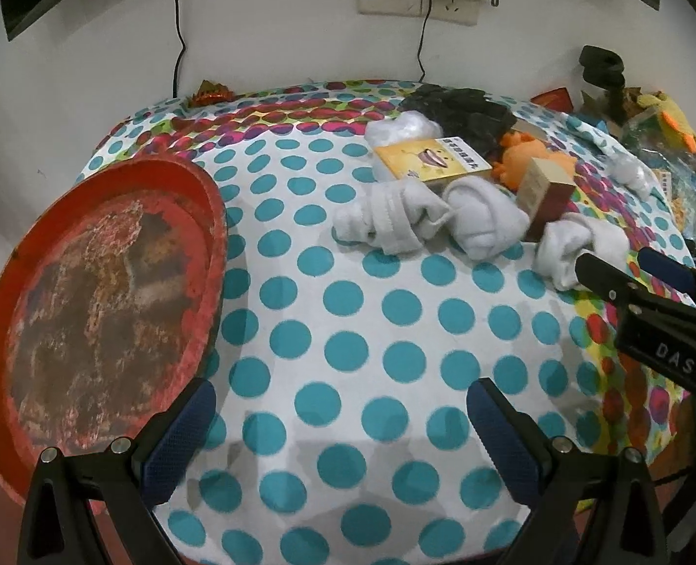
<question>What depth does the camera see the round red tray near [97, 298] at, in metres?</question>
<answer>Relative to the camera, the round red tray near [97, 298] sits at a depth of 0.186 metres.</answer>
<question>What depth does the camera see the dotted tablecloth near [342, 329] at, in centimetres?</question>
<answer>Measured from the camera, the dotted tablecloth near [342, 329] is 17.4 centimetres away.</answer>
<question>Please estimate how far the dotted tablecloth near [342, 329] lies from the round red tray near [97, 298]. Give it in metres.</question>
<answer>Measured point to point, the dotted tablecloth near [342, 329] and the round red tray near [97, 298] are 0.204 metres apart.</answer>
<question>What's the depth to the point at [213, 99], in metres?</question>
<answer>The range from the camera to the point at [213, 99] is 0.361 metres.</answer>
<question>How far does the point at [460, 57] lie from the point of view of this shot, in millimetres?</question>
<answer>Measured from the camera, the point at [460, 57] is 338 millimetres away.</answer>
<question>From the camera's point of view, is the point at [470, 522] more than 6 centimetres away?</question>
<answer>Yep</answer>
